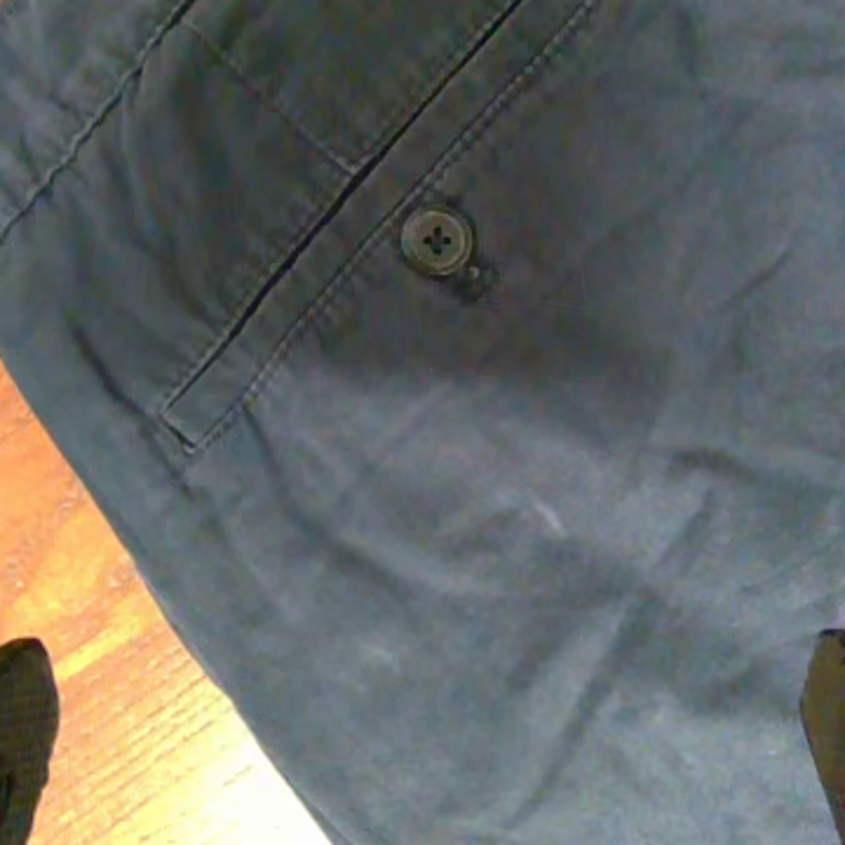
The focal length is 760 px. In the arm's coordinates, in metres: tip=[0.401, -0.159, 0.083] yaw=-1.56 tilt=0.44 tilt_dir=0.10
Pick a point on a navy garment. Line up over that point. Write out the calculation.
Navy garment: pixel (510, 494)
Where the gripper would land: (437, 582)
Gap right in the picture ≈ 0.015 m
Gap up in the picture ≈ 0.020 m
Picture right, in the arm's axes = (cos(yaw), sin(yaw)) = (cos(-1.56), sin(-1.56)) = (0.011, -1.000)
Picture up, in the arm's axes = (-sin(yaw), cos(yaw)) = (1.000, 0.011)
Move = gap right × picture right + gap up × picture up = 0.015 × (0.011, -1.000) + 0.020 × (1.000, 0.011) = (0.020, -0.015) m
New position = tip + move = (0.401, -0.159) + (0.020, -0.015) = (0.421, -0.174) m
Distance to move = √(0.020² + (-0.015)²) = 0.025 m
Lined up to begin with (within 0.02 m)? 0.025 ≥ 0.02, so no
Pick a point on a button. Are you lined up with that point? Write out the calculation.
Button: pixel (437, 238)
Where the gripper would land: (437, 582)
Gap right in the picture ≈ -0.001 m
Gap up in the picture ≈ 0.075 m
Picture right, in the arm's axes = (cos(yaw), sin(yaw)) = (cos(-1.56), sin(-1.56)) = (0.011, -1.000)
Picture up, in the arm's axes = (-sin(yaw), cos(yaw)) = (1.000, 0.011)
Move = gap right × picture right + gap up × picture up = -0.001 × (0.011, -1.000) + 0.075 × (1.000, 0.011) = (0.075, 0.002) m
New position = tip + move = (0.401, -0.159) + (0.075, 0.002) = (0.476, -0.157) m
Distance to move = √(0.075² + 0.002²) = 0.075 m
Lined up (within 0.02 m)? 0.075 ≥ 0.02, so no
